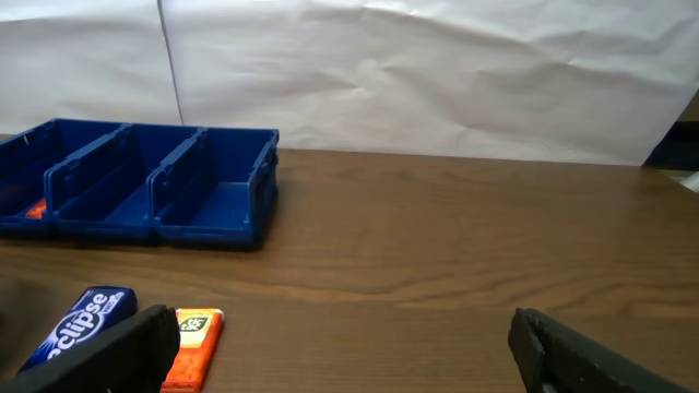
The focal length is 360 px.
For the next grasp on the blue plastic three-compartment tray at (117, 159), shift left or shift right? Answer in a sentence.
In this image, the blue plastic three-compartment tray at (117, 159) sits on the gripper's left.
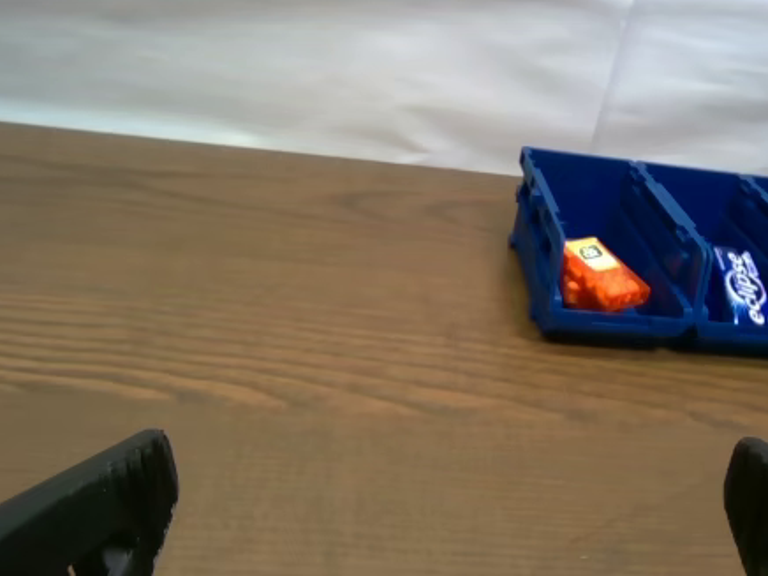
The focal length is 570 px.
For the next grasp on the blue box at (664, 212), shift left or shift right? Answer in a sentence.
In this image, the blue box at (664, 212) sits on the gripper's right.
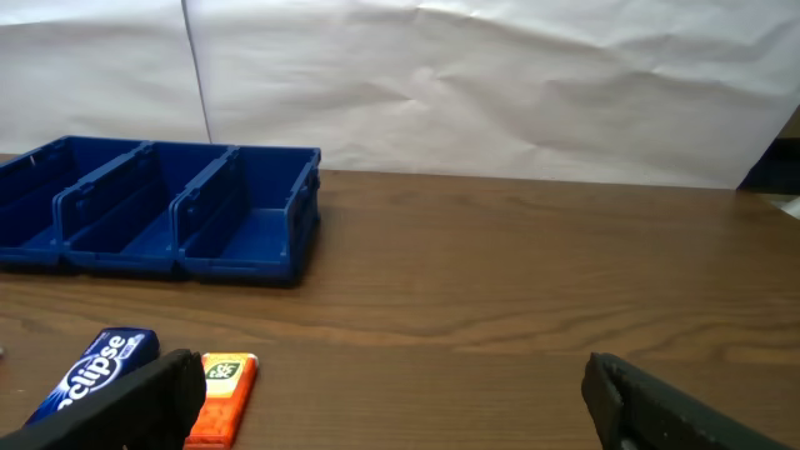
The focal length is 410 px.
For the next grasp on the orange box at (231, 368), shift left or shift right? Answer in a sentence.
In this image, the orange box at (231, 368) sits on the gripper's left.
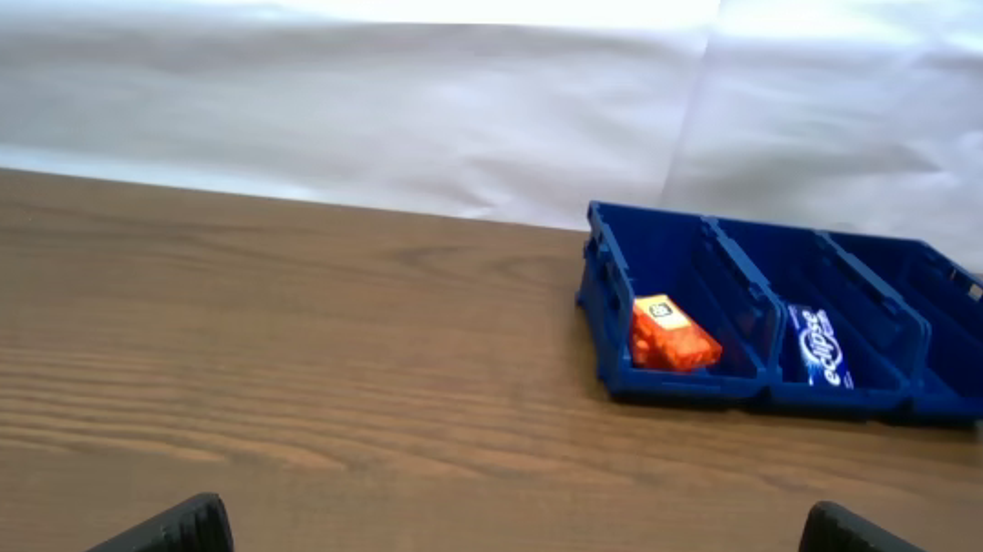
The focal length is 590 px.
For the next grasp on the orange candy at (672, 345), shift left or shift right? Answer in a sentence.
In this image, the orange candy at (672, 345) sits on the gripper's right.
